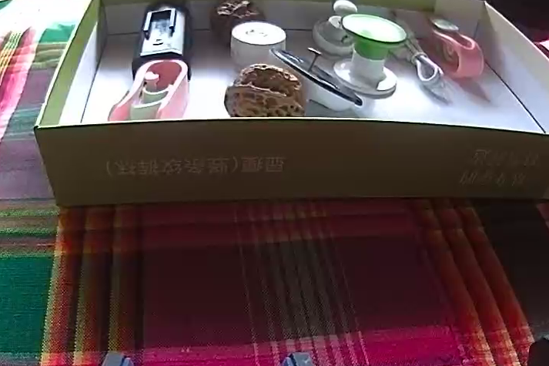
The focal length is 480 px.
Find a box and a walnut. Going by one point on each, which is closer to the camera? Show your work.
Box: pixel (517, 132), depth ≈ 14.2 cm
Walnut: pixel (265, 90), depth ≈ 17.0 cm
Compare the depths: 14.2 < 17.0
Closer to the camera: box
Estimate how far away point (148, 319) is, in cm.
14.0
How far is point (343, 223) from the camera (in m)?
0.163
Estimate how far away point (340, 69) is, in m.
0.225
